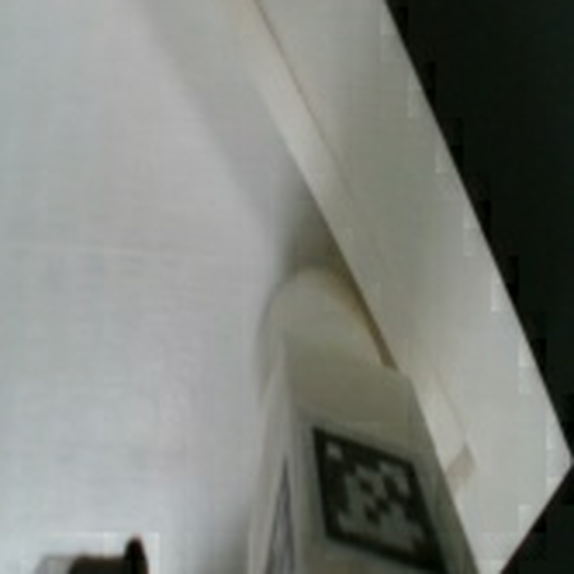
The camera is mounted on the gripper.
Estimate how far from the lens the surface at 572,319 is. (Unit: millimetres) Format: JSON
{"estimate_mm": 164}
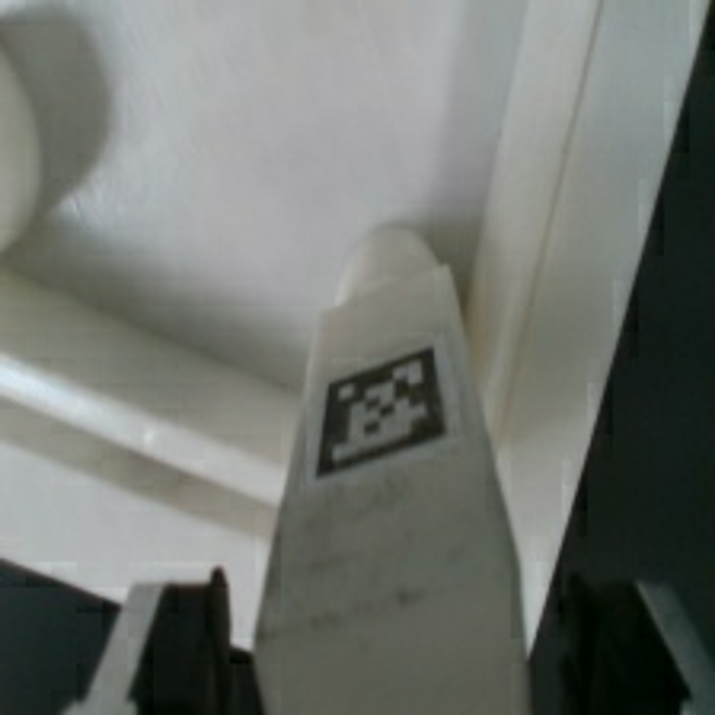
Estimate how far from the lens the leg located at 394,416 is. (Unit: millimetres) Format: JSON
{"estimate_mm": 80}
